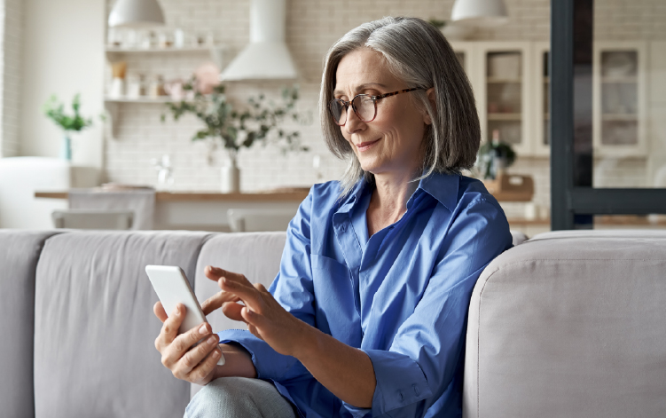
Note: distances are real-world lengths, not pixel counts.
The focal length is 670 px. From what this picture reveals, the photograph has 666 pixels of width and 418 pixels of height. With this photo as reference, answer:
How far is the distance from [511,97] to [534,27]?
2.47 feet

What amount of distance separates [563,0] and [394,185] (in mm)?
887

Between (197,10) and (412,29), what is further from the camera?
(197,10)

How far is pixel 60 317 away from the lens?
1712 millimetres

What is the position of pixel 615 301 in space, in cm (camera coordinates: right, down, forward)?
(41, 13, 97)

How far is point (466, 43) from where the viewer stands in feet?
20.9

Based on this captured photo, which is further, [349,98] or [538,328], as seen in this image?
[349,98]

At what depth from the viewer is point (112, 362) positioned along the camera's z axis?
165cm

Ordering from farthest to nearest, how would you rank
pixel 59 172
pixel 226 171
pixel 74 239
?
pixel 59 172 → pixel 226 171 → pixel 74 239

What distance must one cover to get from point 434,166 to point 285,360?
18.5 inches

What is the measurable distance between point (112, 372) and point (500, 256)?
1055 mm

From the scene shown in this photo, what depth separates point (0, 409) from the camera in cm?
171

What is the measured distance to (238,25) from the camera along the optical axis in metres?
6.77

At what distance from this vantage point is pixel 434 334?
108 centimetres

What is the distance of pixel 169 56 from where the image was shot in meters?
6.80

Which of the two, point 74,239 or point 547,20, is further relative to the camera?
point 547,20

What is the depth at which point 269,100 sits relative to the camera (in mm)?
6746

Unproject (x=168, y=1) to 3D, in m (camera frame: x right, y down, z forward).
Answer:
(-1.68, -2.12, 6.82)

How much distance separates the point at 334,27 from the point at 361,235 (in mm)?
5706

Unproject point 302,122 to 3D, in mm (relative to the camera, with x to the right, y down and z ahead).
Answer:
(-301, -858, 6656)

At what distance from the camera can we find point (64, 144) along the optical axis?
6.43m

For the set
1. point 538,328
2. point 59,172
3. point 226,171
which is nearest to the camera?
point 538,328

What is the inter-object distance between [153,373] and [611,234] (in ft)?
3.58
